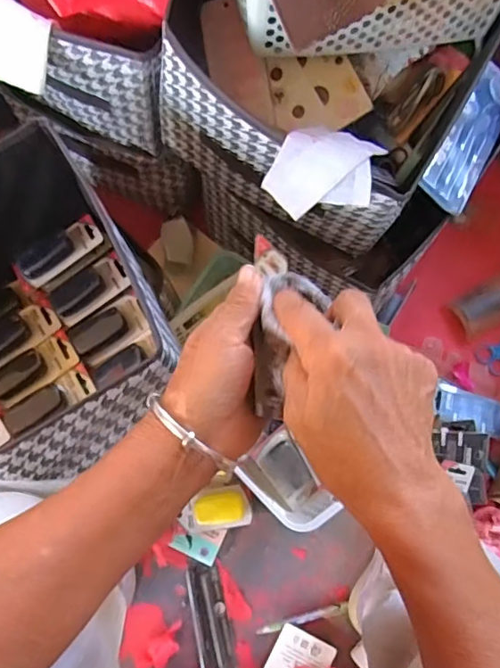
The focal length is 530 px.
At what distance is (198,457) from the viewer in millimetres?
289

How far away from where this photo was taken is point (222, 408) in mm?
287

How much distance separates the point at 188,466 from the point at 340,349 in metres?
0.107

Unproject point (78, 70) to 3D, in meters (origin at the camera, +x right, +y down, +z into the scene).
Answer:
(-0.187, -0.287, 0.602)

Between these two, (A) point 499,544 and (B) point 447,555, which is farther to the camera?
(A) point 499,544

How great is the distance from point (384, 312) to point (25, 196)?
0.473m

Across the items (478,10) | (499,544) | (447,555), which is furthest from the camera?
(499,544)

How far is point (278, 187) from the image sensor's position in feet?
1.517

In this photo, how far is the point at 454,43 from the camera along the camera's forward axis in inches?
22.88

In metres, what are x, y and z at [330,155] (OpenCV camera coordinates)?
(0.071, -0.158, 0.484)

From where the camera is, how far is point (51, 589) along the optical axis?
0.263 meters

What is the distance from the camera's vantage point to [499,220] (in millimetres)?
830

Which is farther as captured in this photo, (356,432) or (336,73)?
(336,73)

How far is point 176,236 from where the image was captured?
807mm

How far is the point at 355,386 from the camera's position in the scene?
0.248 metres

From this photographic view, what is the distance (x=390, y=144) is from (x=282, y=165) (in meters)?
0.218

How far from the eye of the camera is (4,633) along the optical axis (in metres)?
0.252

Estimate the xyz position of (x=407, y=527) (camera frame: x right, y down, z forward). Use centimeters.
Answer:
(7.2, 8.8, 23.7)

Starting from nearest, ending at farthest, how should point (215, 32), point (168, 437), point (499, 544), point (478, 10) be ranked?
1. point (168, 437)
2. point (478, 10)
3. point (215, 32)
4. point (499, 544)

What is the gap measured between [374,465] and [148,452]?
0.117 meters

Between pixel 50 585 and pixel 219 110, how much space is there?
0.419m

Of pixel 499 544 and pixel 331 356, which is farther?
pixel 499 544

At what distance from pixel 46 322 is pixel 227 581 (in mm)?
416
